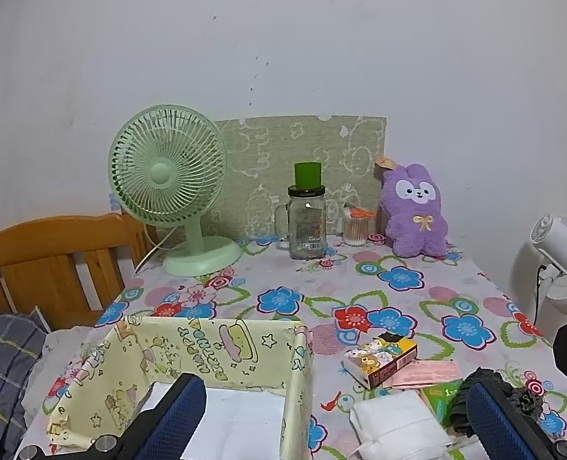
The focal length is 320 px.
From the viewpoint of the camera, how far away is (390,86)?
64.9 cm

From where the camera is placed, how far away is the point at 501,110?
2.094 feet

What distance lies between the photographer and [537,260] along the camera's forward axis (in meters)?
0.763

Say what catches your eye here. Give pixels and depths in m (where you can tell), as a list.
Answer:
- green fan (170,183): 0.500 m
- white sheet (233,424): 0.265 m
- folded white cloth (399,434): 0.212 m
- purple plush rabbit (414,214): 0.611 m
- glass jar (308,221)

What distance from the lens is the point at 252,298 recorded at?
50.6 centimetres

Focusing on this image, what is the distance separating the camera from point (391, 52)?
621mm

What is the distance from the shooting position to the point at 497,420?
0.211 feet

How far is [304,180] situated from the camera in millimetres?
598

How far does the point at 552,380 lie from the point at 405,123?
0.604 meters

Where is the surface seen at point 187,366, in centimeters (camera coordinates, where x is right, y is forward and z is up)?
(-10.3, 29.8, -13.5)

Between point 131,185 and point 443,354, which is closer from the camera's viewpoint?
point 443,354

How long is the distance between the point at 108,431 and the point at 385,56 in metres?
0.800

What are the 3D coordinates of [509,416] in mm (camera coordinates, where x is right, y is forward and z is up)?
(63, 62, -51)

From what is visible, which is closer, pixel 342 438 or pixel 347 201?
pixel 342 438

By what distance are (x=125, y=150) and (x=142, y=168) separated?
0.049 m

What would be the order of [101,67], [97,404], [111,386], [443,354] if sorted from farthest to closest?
[101,67] > [443,354] > [111,386] > [97,404]

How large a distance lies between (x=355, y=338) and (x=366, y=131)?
0.482m

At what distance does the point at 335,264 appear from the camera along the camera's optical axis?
0.606 meters
